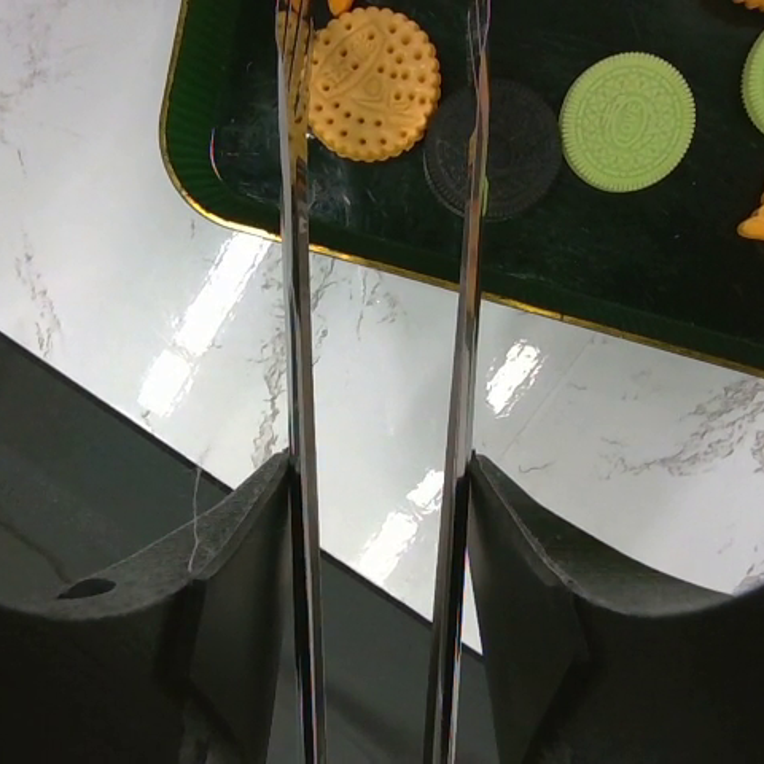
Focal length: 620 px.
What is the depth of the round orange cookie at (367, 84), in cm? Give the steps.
Real span ≈ 4.3 cm
Opposite edges: (312, 84), (440, 84)
Span in the image = 440 - 312 = 128 px
Depth = focal length * real span / span in the image = 620 * 4.3 / 128 = 20.8 cm
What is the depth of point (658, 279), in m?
0.224
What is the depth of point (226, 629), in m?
0.083
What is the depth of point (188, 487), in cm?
25.5
